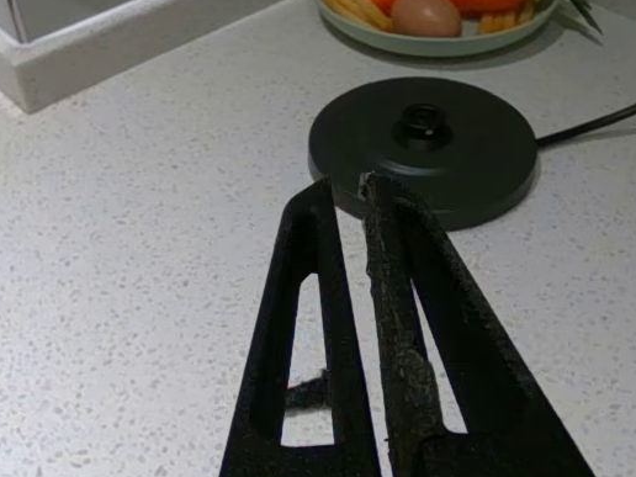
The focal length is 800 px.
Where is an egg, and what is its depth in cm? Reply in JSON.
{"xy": [425, 16], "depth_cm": 56.5}
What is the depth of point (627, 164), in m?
0.483
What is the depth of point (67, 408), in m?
0.378
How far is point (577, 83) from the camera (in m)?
0.547
